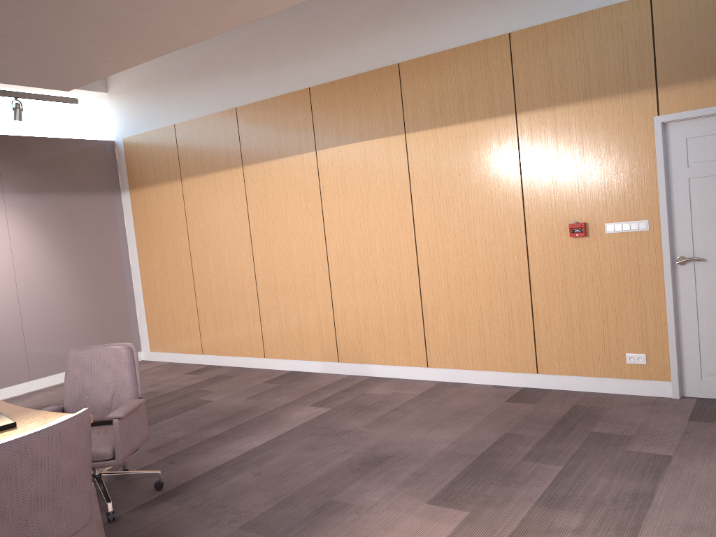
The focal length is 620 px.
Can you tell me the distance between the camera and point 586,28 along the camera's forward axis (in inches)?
190

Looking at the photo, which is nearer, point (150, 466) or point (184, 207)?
point (150, 466)

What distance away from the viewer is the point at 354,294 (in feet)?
21.1

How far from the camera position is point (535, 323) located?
535 cm

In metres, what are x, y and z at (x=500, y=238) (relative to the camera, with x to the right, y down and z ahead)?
(1.25, -0.26, 5.44)

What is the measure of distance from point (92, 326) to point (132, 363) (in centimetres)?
443

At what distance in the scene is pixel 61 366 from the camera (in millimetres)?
7705

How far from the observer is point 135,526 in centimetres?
355

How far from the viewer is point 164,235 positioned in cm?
805

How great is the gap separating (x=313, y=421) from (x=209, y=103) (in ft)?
13.5

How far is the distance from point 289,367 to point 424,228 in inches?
94.5

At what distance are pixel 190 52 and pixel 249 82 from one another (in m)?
1.05

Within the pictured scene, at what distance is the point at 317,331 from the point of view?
266 inches

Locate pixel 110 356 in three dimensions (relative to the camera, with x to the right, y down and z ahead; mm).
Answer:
(-1646, 587, 4117)

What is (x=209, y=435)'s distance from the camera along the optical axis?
5.06 metres

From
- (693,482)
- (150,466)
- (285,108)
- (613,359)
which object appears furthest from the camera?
(285,108)

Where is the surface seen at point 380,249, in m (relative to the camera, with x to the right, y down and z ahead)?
(0.22, -0.18, 6.17)

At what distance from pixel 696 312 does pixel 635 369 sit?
0.63 meters

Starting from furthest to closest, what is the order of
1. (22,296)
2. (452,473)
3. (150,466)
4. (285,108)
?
(22,296) > (285,108) > (150,466) > (452,473)

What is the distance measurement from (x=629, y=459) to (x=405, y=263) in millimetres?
2827

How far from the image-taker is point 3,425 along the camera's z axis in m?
3.09

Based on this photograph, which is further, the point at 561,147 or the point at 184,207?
the point at 184,207
